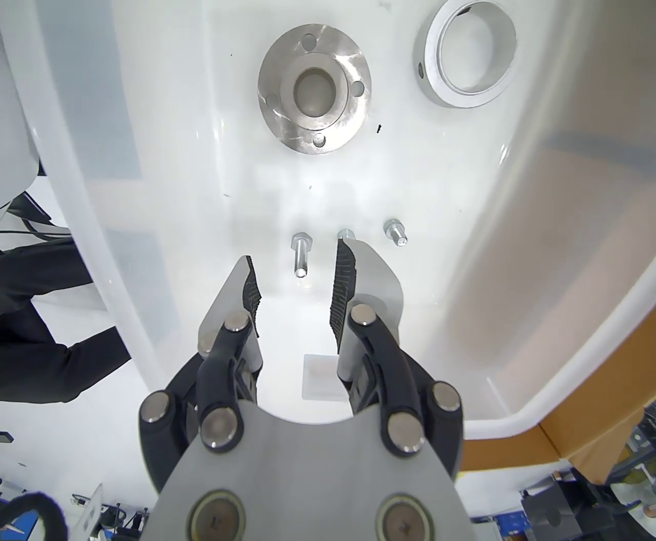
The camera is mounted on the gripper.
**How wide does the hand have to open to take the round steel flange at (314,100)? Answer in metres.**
0.06 m.

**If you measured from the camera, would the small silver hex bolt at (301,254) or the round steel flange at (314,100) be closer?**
The round steel flange.

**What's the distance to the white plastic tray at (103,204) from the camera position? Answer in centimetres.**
7 cm.

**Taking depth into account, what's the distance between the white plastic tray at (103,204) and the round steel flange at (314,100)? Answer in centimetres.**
9 cm.

